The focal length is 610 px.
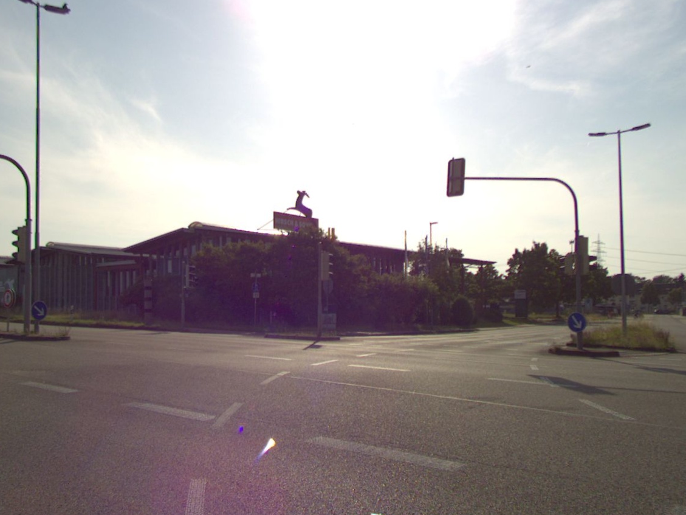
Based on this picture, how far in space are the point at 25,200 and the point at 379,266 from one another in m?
48.1

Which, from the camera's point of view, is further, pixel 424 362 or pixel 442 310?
pixel 442 310

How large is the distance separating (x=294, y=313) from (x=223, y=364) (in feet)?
95.0

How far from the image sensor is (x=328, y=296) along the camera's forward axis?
123 ft

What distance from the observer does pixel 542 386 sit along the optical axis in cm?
967

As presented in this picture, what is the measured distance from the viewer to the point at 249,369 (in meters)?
11.1

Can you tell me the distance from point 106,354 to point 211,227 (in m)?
41.6

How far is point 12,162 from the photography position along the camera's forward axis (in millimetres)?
18240

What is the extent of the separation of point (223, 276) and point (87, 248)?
43.3 metres

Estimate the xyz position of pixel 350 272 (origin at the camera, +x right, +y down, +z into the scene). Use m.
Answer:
(0.38, 0.90, 37.85)

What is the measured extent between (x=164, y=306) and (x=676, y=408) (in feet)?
120

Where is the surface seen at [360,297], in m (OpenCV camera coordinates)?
(1.13, 2.59, 41.22)

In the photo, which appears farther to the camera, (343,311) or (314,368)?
(343,311)

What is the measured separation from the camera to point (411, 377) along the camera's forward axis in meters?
10.6

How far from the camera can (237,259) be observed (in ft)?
122

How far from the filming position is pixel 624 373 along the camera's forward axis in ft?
41.5

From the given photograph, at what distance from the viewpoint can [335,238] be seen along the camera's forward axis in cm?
3760

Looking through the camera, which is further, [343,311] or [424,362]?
[343,311]

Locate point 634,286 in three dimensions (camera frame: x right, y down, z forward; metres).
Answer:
(12.12, 1.22, 27.02)

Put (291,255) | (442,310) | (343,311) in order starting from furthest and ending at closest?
(442,310) → (343,311) → (291,255)

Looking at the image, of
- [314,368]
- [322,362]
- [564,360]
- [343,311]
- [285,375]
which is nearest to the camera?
[285,375]

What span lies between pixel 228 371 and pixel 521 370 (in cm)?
581

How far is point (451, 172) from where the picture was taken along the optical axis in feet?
72.1
